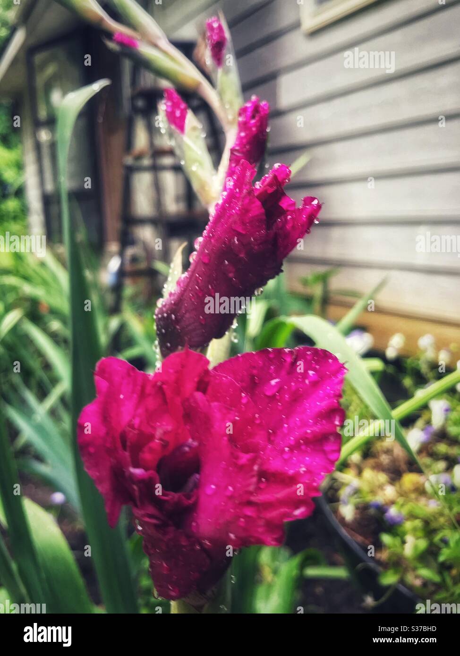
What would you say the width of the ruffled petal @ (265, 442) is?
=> 2.0 inches
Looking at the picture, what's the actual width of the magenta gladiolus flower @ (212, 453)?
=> 3.5 inches
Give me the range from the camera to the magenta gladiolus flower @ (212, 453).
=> 8.3 inches
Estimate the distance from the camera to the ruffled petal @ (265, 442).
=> 8.4 inches
